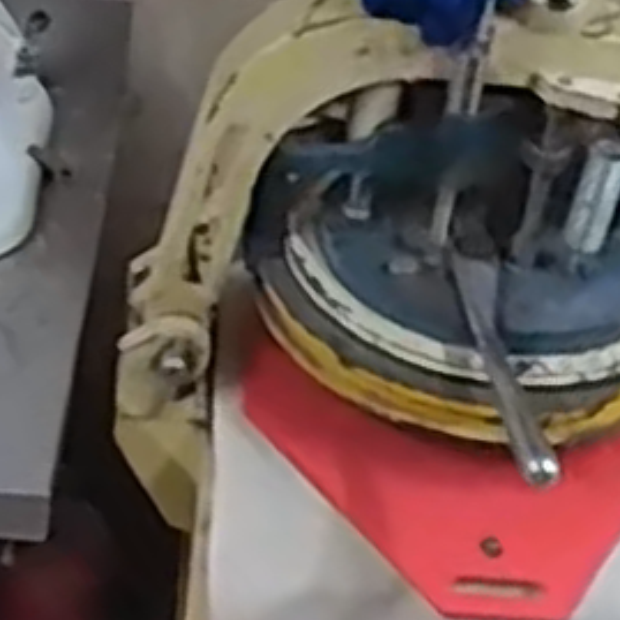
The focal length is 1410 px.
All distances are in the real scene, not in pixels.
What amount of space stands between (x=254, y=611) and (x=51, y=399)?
251 millimetres

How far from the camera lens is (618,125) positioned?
1136mm

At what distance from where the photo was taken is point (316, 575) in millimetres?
1215

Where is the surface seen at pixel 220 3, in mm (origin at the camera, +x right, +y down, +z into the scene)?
(-108, -368, 1672)

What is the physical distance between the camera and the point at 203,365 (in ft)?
4.127

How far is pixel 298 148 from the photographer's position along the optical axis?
1191 millimetres

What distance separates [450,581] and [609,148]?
1.228 ft

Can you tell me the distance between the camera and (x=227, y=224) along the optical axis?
121.7 centimetres

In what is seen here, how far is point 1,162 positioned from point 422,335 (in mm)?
528

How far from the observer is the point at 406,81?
1144 mm

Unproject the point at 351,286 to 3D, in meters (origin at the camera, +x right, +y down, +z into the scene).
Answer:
(0.035, -0.020, 1.204)

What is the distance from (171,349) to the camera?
1.239 meters

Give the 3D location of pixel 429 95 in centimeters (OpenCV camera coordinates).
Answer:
(10.0, -18.0, 117.7)

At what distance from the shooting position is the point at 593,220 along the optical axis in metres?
1.184

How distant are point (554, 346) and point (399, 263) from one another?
5.64 inches

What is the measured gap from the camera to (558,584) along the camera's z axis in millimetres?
1172

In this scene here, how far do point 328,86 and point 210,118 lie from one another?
0.335 ft

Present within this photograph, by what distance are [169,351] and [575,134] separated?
1.287 ft
